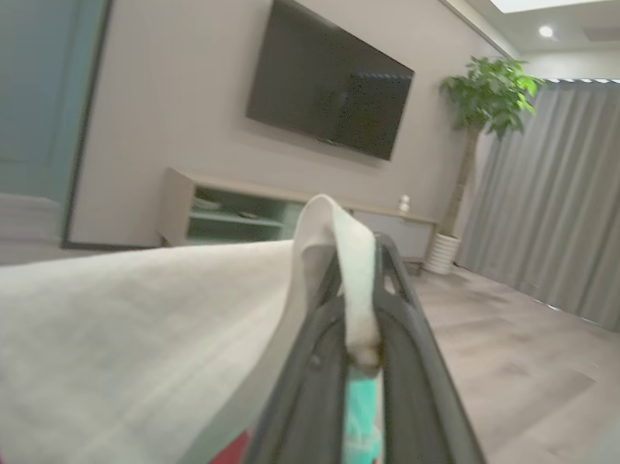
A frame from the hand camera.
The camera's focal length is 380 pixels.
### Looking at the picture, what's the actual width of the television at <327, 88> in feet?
2.4 ft.

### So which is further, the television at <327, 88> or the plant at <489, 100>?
The plant.

